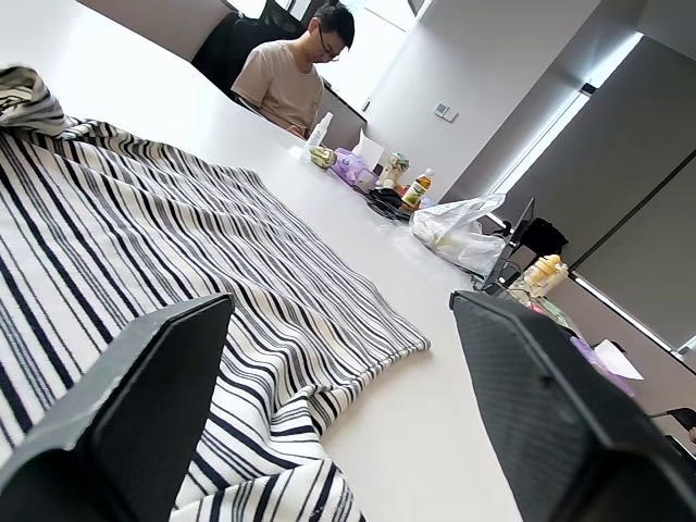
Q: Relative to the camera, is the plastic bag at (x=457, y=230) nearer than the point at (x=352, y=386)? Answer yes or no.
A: no
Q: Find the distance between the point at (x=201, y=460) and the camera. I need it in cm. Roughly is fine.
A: about 12 cm
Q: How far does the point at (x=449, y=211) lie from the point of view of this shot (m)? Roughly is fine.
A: about 0.88 m
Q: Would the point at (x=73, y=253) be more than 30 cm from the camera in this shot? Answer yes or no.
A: no
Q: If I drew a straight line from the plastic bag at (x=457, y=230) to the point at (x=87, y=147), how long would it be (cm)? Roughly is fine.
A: about 80 cm
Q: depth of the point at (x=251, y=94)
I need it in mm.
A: about 1482 mm
